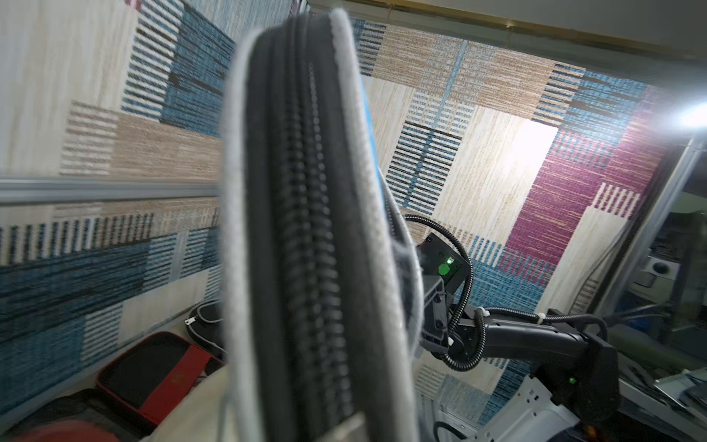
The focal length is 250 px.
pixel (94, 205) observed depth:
454 mm.
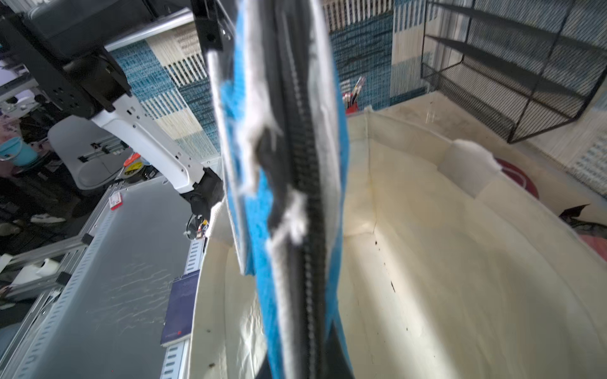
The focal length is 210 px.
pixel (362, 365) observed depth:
326 mm.
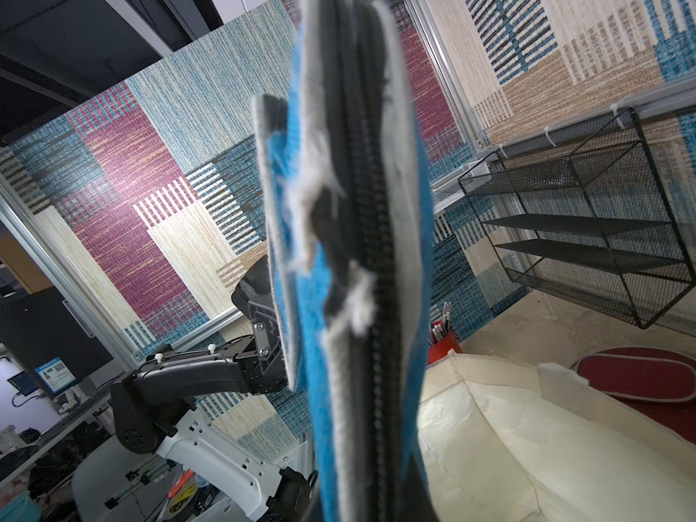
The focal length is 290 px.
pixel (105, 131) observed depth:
698 mm.
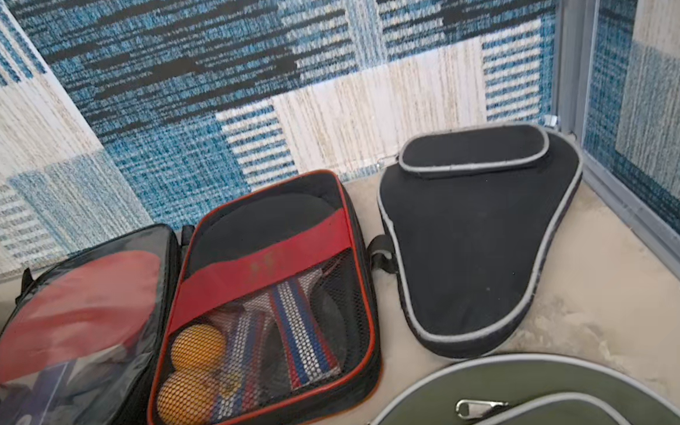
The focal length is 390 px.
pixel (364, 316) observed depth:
291 mm.
